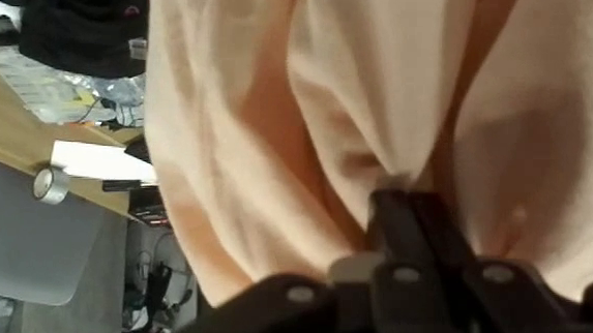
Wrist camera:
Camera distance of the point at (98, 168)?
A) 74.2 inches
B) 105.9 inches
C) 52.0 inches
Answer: A
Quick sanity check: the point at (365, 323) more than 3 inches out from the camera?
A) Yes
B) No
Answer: A
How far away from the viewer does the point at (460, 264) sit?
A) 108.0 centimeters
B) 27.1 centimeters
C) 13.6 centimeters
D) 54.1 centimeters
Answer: C
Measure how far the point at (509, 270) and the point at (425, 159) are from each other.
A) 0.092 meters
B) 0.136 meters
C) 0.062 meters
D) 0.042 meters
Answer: D
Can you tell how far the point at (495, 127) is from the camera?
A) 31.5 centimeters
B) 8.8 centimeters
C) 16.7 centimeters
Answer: C
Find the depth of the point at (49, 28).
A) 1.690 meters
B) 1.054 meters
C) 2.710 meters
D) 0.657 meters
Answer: B
